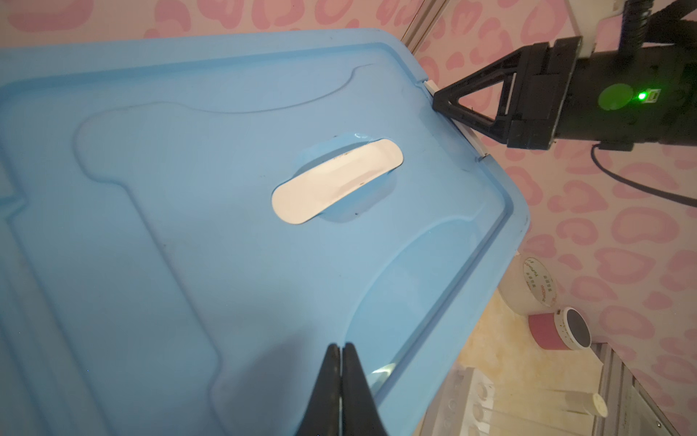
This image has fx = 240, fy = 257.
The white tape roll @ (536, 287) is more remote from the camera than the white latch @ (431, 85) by 17.1 centimetres.
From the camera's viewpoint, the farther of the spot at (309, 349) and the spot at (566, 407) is the spot at (566, 407).
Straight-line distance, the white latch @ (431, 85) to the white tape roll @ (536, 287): 38.6 centimetres.
